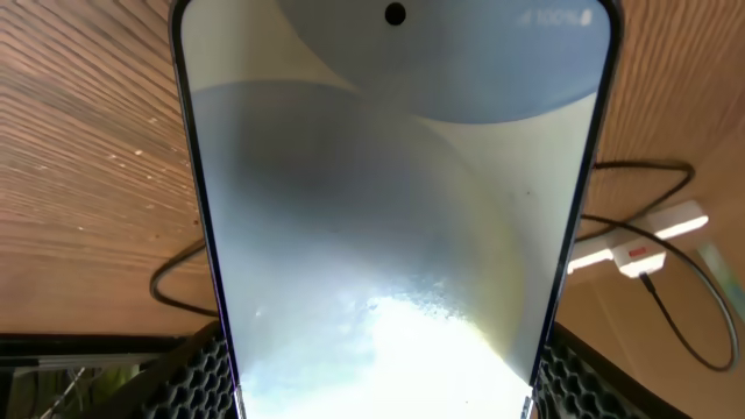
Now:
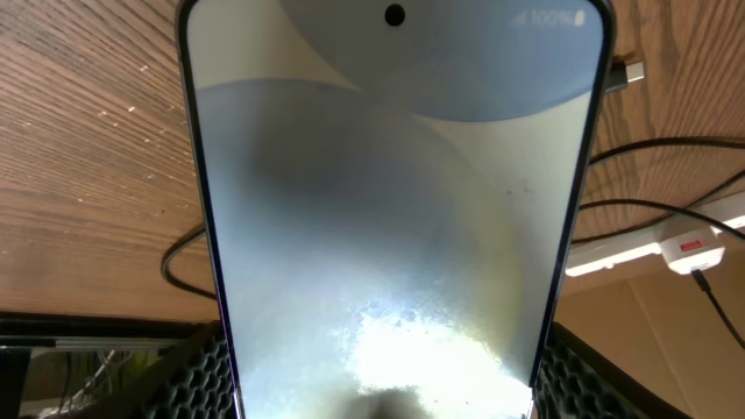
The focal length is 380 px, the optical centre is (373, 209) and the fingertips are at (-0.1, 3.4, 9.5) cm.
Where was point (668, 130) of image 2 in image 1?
[608, 155]
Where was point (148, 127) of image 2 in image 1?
[152, 166]
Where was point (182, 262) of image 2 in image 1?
[171, 280]
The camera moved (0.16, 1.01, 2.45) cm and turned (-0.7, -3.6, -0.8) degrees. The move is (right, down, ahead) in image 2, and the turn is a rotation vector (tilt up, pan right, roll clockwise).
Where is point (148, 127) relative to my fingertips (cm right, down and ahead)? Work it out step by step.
In image 1: (152, 166)
Lens distortion: small
Corrected for the turn = (152, 166) rotated by (0.7, 3.6, 0.8) degrees = (183, 160)
Shift in x = 183 - 148 = 35 px
Pixels from centre = 183 - 373 = -190 px
Depth = (focal length * move right - pixels from centre * move ahead) / shift = (380 * 0.16 - (-190) * 2.45) / 35 = (60.8 - (-465.5)) / 35 = 526.3 / 35 = 15.0 cm
Right of the camera ~ -9.0 cm
Down from the camera ~ -3.3 cm
From the fingertips = (right, down, depth) - fingertips = (-9.0, -3.3, 15.0) - (-0.1, 3.4, 9.5) = (-8.9, -6.7, 5.5) cm
If I closed now, would that point be between the fingertips? no
